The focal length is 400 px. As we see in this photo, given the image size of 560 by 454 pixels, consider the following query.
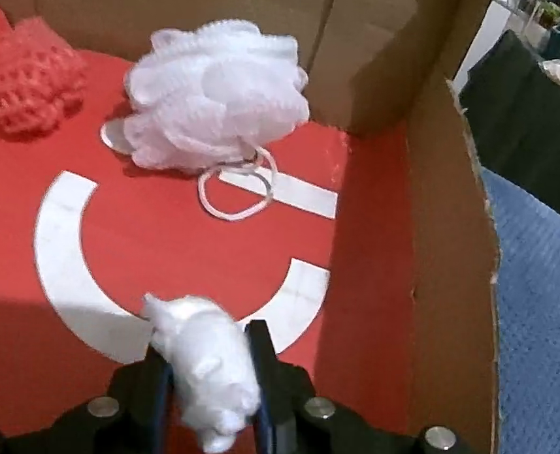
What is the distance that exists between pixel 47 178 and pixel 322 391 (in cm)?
16.0

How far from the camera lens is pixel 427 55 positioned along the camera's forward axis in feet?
0.71

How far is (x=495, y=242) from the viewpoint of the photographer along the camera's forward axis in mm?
114

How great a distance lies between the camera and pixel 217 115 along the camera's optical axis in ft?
0.54

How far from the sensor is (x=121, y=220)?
171 millimetres

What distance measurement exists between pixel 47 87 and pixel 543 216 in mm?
383

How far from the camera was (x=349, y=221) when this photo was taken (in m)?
0.21

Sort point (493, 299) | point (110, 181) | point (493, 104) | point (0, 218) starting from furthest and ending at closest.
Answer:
point (493, 104)
point (110, 181)
point (0, 218)
point (493, 299)

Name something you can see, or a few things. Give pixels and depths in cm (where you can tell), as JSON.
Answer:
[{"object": "blue cloth", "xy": [554, 301]}, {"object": "red printed floor", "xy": [142, 275], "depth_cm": 15.7}]

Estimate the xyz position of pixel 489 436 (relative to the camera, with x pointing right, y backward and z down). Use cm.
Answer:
(5.4, -7.9, 5.0)

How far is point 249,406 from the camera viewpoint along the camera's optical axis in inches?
3.24

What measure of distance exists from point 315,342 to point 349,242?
0.192ft

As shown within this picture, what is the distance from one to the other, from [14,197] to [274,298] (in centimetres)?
13.0

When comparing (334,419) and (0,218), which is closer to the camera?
(334,419)

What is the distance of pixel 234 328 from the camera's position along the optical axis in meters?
0.10

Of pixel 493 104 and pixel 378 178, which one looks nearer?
pixel 378 178

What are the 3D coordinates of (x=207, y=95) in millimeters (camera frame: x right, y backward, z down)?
(-30, -162, -56)

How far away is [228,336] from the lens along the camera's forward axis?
9.8 cm
